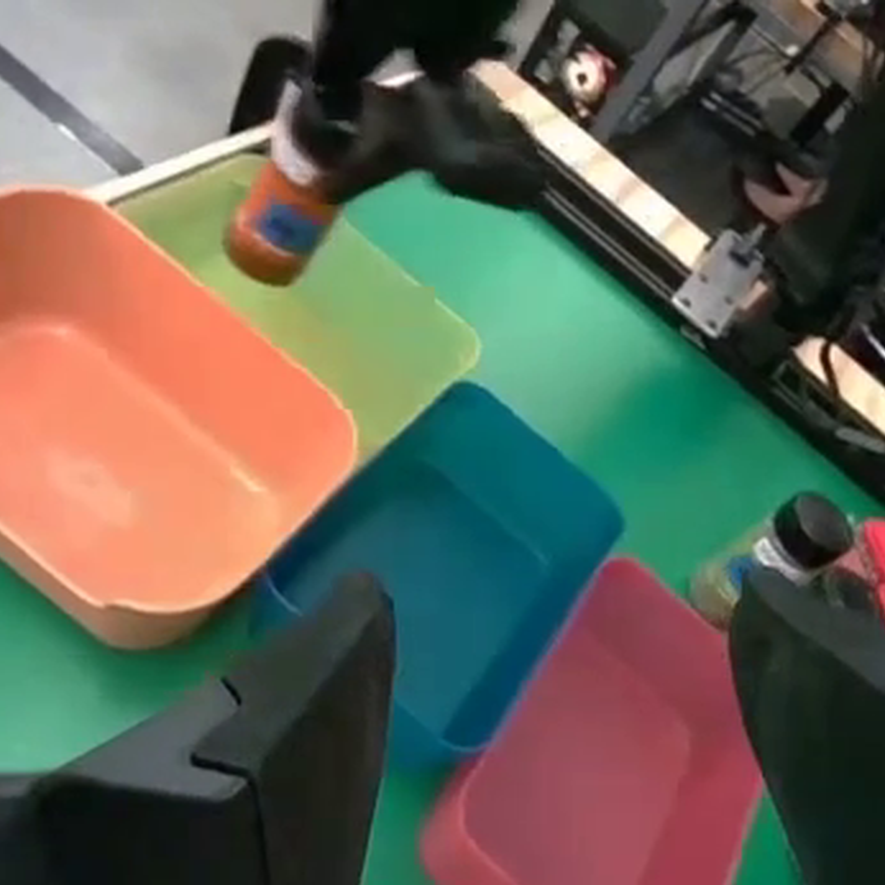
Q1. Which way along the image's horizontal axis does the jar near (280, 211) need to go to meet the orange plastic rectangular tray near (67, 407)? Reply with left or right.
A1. Left.

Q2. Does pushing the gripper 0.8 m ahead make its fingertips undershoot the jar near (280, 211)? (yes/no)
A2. No.

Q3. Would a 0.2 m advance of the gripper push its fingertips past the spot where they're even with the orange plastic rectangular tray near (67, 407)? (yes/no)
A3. No.

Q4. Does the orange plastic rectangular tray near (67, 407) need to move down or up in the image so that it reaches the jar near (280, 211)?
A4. Up.

